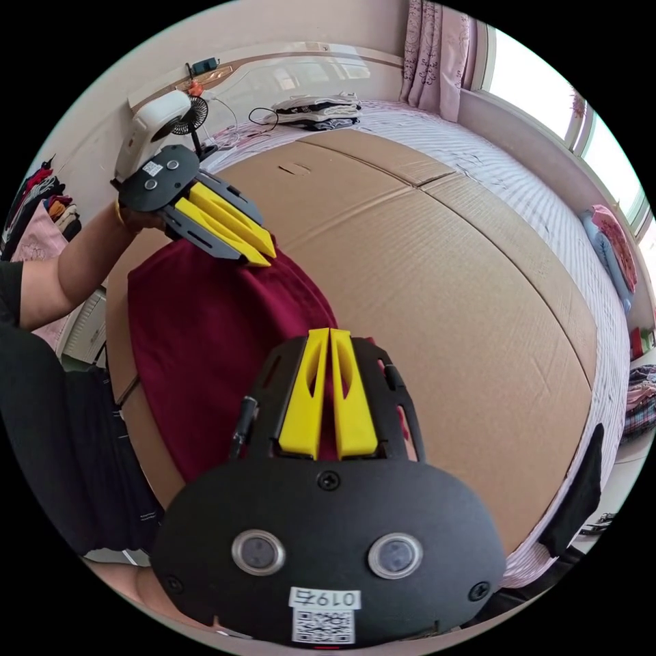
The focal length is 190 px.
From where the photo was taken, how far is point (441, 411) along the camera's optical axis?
27.7 centimetres

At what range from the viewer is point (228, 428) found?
0.269 metres

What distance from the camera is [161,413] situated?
11.23 inches

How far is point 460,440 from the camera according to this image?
0.257 meters

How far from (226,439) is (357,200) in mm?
638

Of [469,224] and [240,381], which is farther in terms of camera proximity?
[469,224]

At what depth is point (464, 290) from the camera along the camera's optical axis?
0.347 meters

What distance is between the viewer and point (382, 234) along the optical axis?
0.403 meters

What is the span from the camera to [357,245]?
393 mm

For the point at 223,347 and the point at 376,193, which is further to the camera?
the point at 376,193

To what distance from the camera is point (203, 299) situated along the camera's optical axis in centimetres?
34.2

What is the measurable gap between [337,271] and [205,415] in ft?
1.216

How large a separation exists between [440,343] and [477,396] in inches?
5.00

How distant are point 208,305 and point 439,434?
49.2cm

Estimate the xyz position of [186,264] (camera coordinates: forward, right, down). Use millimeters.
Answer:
(375, -345, -182)

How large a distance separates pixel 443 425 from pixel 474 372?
0.118m

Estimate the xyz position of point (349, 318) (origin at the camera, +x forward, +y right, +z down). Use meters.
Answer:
(0.337, 0.043, -0.036)

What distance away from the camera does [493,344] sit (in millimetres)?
307

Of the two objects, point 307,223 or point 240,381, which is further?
point 307,223

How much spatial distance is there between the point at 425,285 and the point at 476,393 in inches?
9.28

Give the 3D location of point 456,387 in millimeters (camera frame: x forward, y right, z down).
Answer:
(288, 233, 88)
